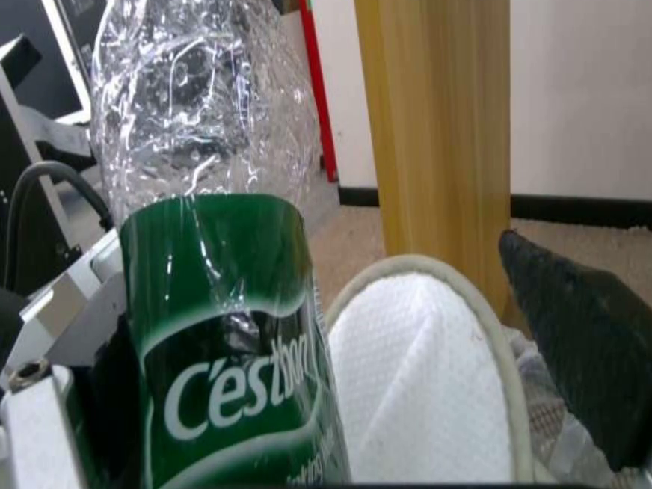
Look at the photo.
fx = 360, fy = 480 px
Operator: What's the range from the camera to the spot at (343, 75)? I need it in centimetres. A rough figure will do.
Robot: About 99 cm from the camera.
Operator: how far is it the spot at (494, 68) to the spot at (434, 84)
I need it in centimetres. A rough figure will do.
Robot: Best guess: 20 cm.
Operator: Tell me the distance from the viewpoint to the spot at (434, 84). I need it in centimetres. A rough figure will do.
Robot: Roughly 31 cm.
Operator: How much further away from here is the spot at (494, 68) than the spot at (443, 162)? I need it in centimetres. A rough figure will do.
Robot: Estimated 12 cm.
